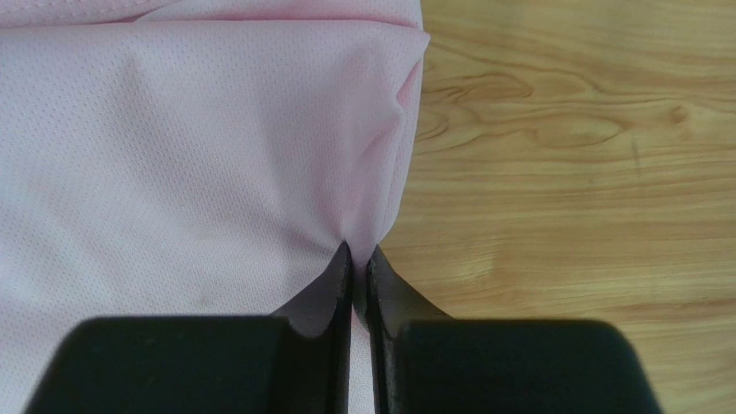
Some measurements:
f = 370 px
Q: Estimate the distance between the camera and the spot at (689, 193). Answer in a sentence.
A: The distance from the camera to the spot at (689, 193) is 19.0 cm.
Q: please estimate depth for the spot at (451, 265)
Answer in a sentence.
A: The range from the camera to the spot at (451, 265) is 17.4 cm.
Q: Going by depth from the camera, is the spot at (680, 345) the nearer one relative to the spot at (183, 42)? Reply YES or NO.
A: NO
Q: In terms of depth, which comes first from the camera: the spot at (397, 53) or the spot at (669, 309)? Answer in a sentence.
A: Looking at the spot at (397, 53) and the spot at (669, 309), the camera sits closer to the spot at (397, 53).
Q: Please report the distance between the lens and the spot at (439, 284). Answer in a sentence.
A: The estimated depth of the spot at (439, 284) from the camera is 17.7 cm.
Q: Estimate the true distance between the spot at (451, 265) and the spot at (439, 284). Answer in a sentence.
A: Measured point to point, the spot at (451, 265) and the spot at (439, 284) are 1.1 cm apart.
